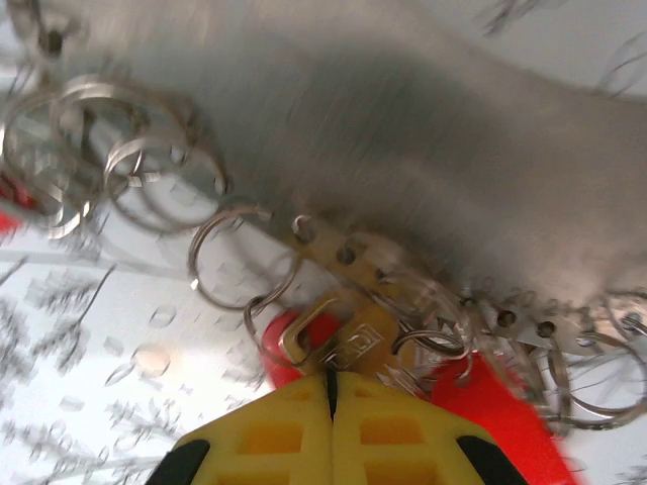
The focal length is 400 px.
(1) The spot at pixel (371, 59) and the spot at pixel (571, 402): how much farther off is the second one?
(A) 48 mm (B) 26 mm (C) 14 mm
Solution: B
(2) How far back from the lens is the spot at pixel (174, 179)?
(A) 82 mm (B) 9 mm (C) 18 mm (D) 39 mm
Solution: A
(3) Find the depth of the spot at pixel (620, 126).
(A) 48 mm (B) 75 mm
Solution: B
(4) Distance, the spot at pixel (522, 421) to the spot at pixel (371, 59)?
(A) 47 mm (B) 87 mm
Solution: B
